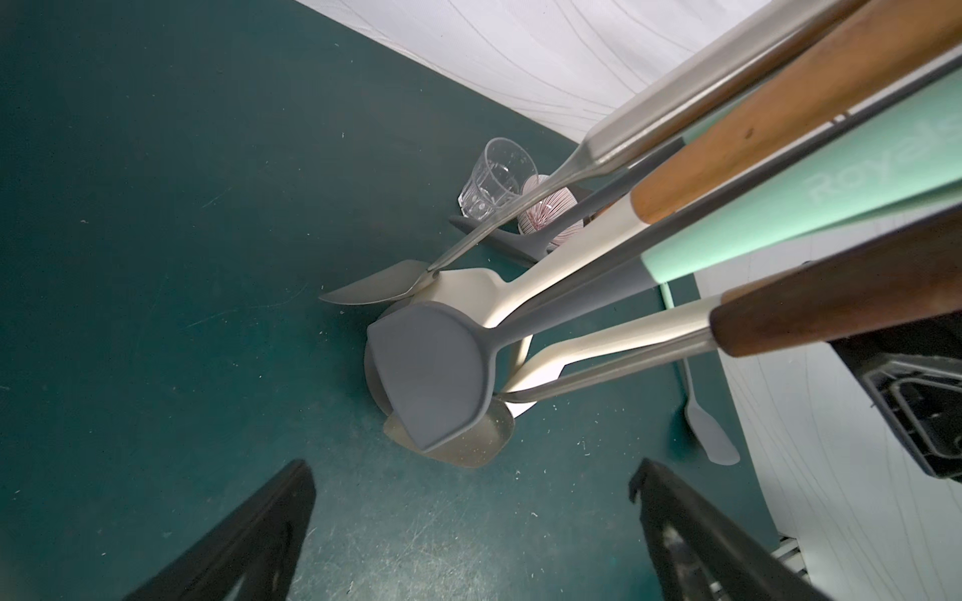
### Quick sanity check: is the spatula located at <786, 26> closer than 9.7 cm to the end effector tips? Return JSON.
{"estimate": false}

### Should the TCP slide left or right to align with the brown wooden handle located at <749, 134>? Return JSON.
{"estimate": "right"}

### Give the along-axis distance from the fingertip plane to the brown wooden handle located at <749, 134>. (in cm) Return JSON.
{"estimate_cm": 3.6}

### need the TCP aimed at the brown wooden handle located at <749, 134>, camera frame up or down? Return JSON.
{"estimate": "up"}

